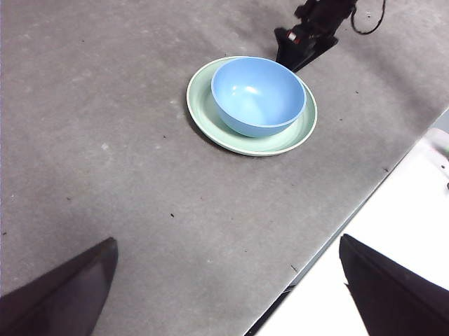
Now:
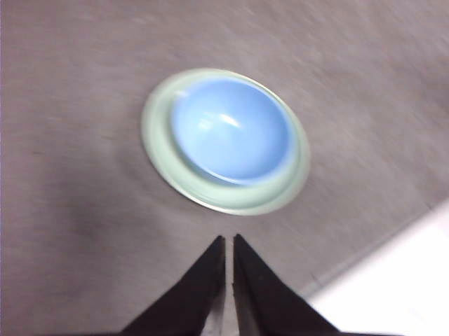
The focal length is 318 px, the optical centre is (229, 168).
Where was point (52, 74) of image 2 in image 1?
out of view
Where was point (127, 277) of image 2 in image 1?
[117, 324]
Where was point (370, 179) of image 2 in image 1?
[324, 161]
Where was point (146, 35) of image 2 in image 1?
[80, 90]
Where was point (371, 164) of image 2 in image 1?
[321, 147]
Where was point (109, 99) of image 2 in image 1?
[59, 161]
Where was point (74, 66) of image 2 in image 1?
[18, 140]
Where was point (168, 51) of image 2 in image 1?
[104, 99]
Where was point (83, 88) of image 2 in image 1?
[31, 158]
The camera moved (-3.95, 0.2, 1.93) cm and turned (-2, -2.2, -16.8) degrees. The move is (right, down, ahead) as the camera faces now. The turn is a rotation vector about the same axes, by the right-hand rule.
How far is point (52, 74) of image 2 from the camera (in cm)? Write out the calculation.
Match in image 1: out of view, so can't triangulate
Depth ≈ 39.1 cm
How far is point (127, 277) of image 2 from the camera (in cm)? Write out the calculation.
Match in image 1: (117, 324)
Lens distortion: small
Without the rotation = (117, 324) rotated by (2, 2.2, 16.8) degrees = (95, 273)
Parallax in x = 95 - 127 = -32 px
Pixels from centre = 95 - 229 = -134 px
Depth = (focal length * move right - pixels from centre * move ahead) / parallax = (318 * (-3.95) - (-134) * 1.93) / (-32) = (-1256.1 - (-258.62)) / (-32) = -997.48 / (-32) = 31.2 cm
